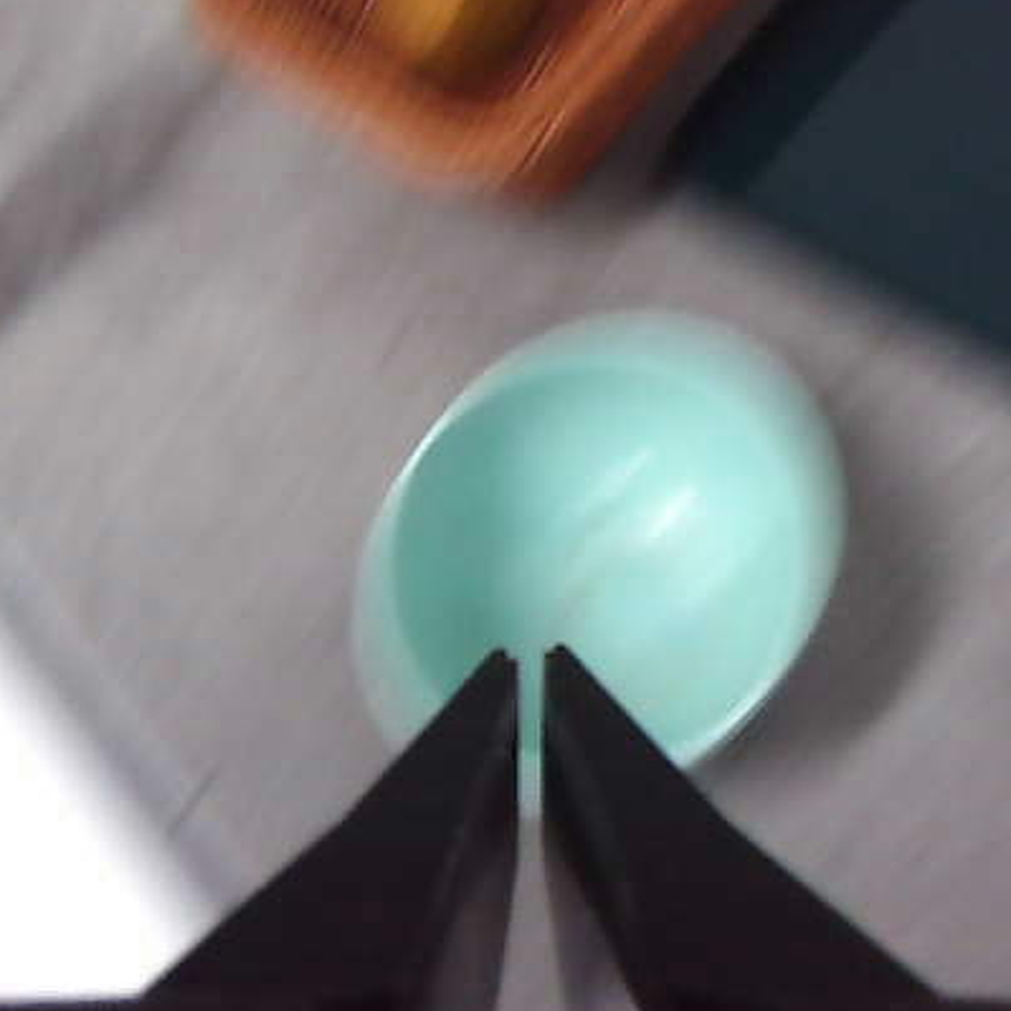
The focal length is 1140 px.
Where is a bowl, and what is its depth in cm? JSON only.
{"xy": [624, 497], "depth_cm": 34.8}
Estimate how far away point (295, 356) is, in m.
0.425
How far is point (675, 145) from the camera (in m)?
0.409
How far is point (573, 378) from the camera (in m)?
0.327
